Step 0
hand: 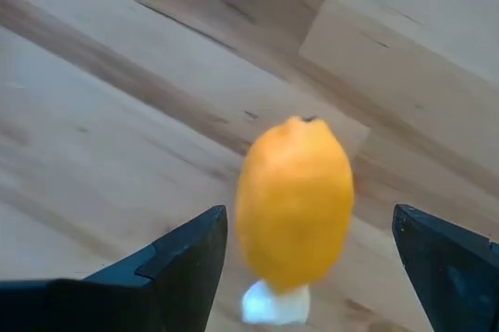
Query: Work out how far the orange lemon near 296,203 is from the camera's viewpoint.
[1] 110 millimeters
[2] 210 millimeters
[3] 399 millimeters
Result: 1
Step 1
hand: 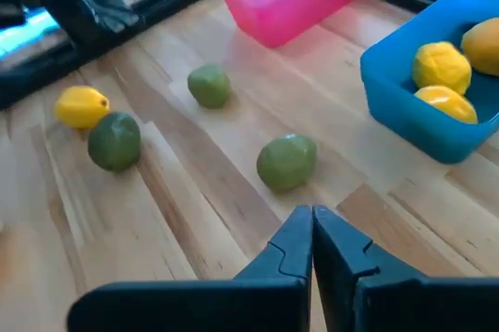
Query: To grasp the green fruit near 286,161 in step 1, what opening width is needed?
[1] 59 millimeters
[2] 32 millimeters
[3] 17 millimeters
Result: 1
